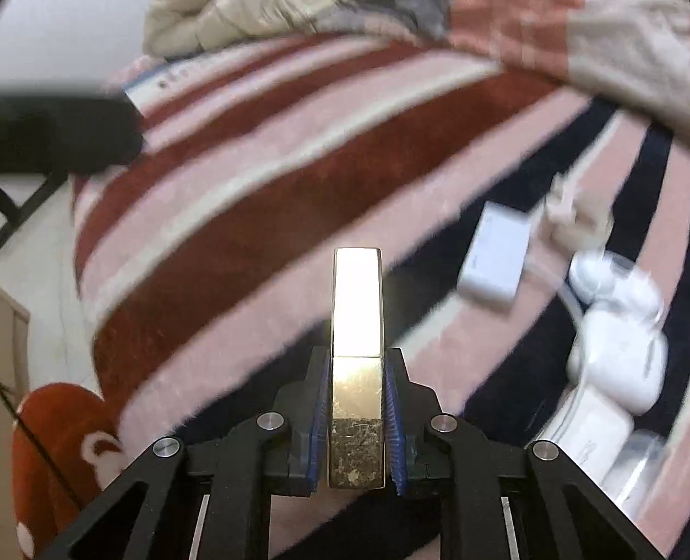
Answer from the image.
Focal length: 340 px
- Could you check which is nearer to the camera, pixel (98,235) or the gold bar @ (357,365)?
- the gold bar @ (357,365)
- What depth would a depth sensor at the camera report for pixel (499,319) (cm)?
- 14.3 cm
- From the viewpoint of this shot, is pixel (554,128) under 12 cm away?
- no
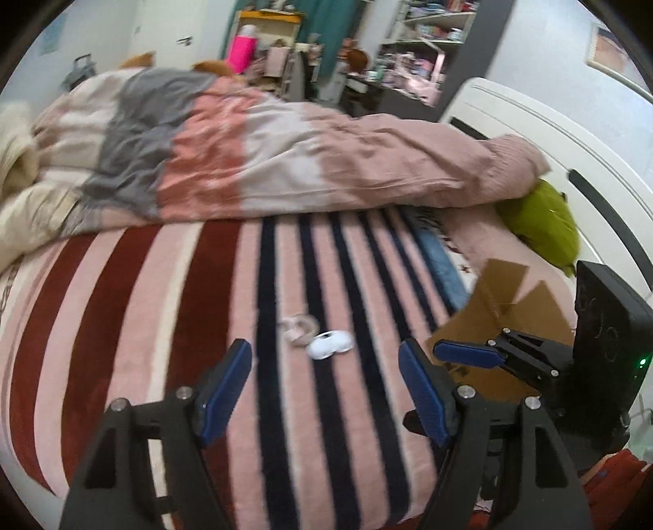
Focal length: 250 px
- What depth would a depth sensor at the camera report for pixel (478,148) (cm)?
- 44.1 cm
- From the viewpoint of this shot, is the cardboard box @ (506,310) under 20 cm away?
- no
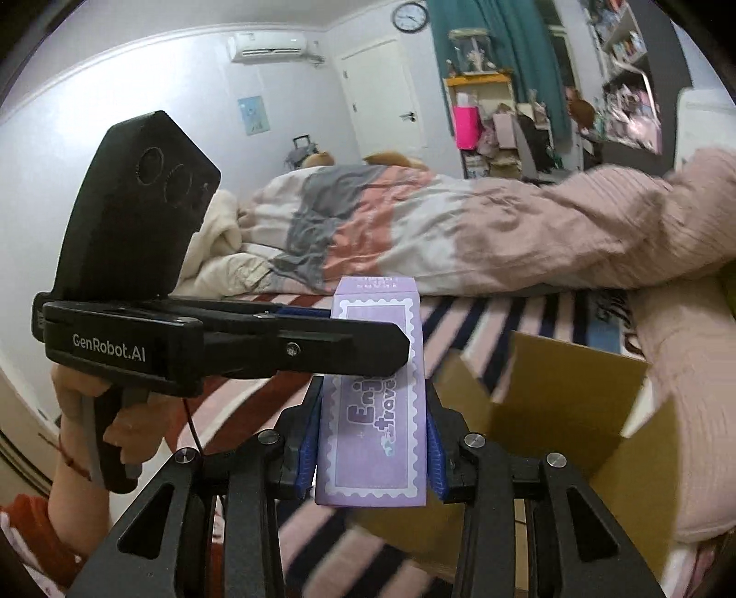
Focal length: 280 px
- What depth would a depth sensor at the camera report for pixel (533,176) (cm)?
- 144.0 cm
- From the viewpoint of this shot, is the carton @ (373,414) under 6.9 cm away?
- no
